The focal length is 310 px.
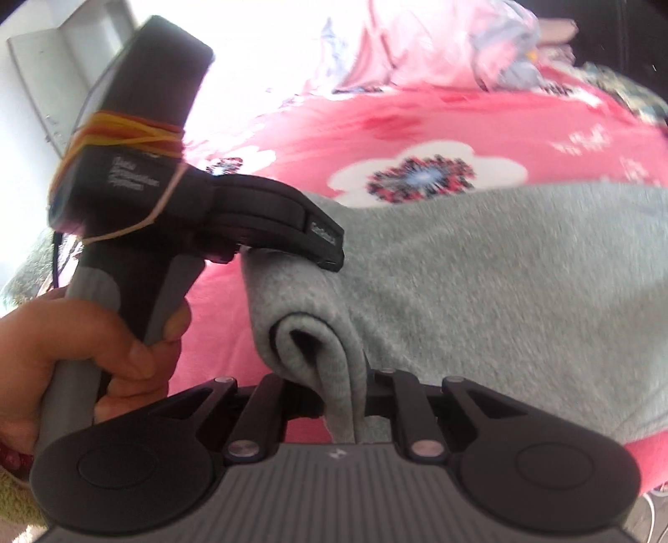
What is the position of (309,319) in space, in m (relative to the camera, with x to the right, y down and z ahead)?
(-0.007, 0.009, 0.083)

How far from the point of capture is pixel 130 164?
0.234 feet

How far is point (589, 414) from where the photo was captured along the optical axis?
0.140 metres

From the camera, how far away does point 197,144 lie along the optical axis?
0.800 metres

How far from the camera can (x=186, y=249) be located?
11.1 centimetres

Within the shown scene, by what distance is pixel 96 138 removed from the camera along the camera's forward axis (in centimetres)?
6.4

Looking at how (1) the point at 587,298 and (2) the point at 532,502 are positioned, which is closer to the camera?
(2) the point at 532,502

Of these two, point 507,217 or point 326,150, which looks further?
point 326,150

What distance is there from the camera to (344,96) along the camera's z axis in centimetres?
68.6

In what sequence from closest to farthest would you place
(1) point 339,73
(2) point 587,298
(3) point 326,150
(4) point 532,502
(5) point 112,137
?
(4) point 532,502 → (5) point 112,137 → (2) point 587,298 → (3) point 326,150 → (1) point 339,73

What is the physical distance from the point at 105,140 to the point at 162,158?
0.020 meters

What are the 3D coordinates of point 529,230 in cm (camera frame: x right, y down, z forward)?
(15.9, -4.6, 22.0)

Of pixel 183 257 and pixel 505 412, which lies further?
pixel 183 257

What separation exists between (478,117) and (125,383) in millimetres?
584

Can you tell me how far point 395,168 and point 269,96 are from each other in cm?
58.7

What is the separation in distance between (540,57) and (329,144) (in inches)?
34.81

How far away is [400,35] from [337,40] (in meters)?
0.160

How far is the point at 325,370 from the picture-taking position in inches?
3.44

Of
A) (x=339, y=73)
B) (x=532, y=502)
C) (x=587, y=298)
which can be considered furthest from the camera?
(x=339, y=73)

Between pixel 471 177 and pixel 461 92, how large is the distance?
0.380 metres

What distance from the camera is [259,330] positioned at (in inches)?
3.28

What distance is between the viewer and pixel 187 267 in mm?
126

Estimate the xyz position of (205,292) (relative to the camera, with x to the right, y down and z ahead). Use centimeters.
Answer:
(-14.1, 0.6, 32.0)
